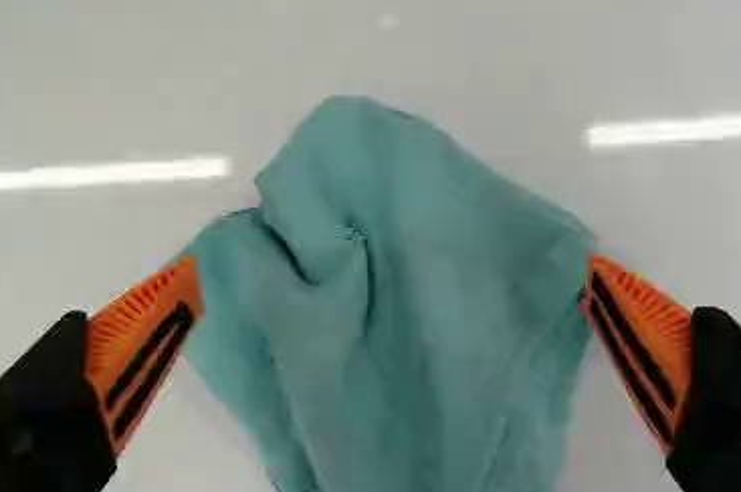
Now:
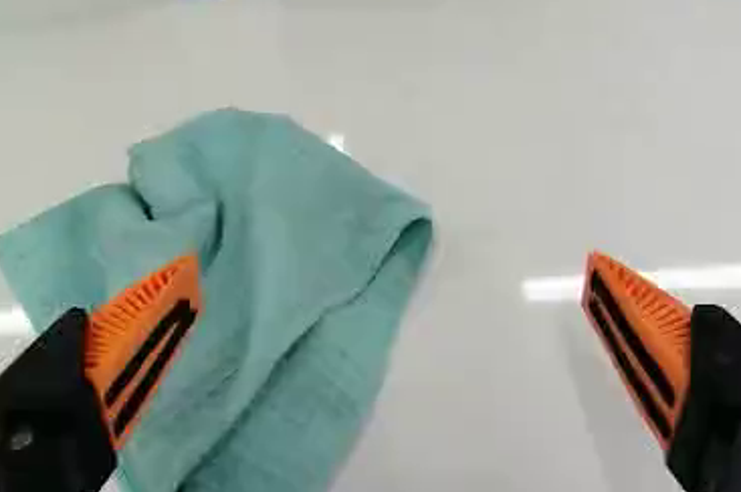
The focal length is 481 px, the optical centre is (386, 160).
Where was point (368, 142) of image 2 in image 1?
[508, 127]
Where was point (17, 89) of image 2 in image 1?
[99, 63]
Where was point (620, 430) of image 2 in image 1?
out of view
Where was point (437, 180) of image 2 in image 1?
[602, 190]
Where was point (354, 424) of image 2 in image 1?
out of view
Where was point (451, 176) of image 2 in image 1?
[619, 185]
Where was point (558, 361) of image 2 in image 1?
out of view
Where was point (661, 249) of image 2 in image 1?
out of view
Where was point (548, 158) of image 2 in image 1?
[740, 158]
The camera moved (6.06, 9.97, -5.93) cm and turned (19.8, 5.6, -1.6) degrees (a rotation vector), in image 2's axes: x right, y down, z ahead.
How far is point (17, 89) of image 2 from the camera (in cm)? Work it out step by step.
Same point in image 1: (99, 63)
Lens distortion: small
Corrected for the turn = (99, 63) rotated by (-19.8, -5.6, 1.6) degrees = (36, 221)
Disparity in y = 221 - 89 = 132 px
Pixels from centre = 221 - 160 = 61 px
Depth = (focal length * move down - pixels from centre * move ahead) / disparity = (481 * 9.97 - 61 * (-5.93)) / 132 = (4795.57 - (-361.73)) / 132 = 5157.3 / 132 = 39.1 cm
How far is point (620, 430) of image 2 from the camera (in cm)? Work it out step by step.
Same point in image 1: out of view, so can't triangulate
Estimated depth ~ 21.2 cm
